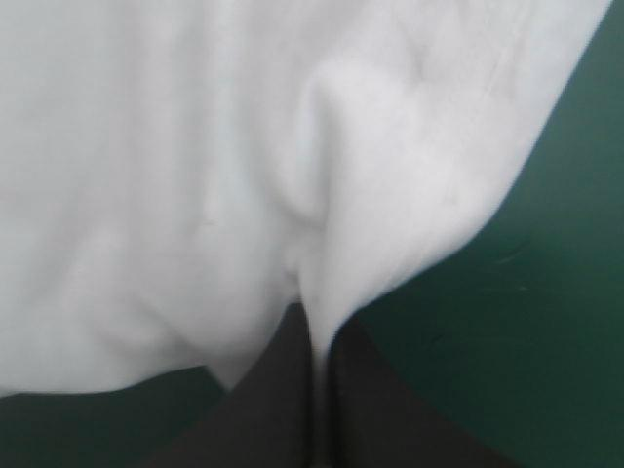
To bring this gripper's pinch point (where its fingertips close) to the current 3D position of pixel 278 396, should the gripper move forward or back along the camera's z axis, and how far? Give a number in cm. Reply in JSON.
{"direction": "back", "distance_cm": 4.4}

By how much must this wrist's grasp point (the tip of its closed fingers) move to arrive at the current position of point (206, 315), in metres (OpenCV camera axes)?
(-0.029, -0.005, 0.005)

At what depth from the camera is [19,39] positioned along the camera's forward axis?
121 millimetres

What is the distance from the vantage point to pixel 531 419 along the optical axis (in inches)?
5.47

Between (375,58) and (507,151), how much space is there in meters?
0.039

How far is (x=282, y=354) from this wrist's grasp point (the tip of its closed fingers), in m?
0.032

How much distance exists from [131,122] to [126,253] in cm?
3.4

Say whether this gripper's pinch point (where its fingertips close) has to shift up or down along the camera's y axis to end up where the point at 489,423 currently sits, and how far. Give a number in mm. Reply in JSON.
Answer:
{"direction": "down", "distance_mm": 29}

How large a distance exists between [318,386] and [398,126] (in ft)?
0.207

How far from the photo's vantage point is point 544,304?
0.424 ft

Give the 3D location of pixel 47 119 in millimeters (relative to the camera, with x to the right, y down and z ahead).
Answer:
(-68, -24, 126)

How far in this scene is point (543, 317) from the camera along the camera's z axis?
13.0cm

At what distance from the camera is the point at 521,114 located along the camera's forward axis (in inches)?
4.56

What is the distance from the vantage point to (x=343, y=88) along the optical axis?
114 mm

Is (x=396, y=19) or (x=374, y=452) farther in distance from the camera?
(x=396, y=19)

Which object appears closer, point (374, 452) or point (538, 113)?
point (374, 452)

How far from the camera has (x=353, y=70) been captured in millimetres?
114

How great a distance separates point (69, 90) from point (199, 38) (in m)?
0.037

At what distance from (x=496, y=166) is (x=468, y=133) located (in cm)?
1.1

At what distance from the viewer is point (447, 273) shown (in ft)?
0.424

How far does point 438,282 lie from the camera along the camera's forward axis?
0.427 ft

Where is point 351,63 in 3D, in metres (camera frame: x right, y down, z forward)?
(0.010, -0.035, 0.114)

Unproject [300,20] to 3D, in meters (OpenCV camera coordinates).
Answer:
(-0.002, -0.046, 0.116)

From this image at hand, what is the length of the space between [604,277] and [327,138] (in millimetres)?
81
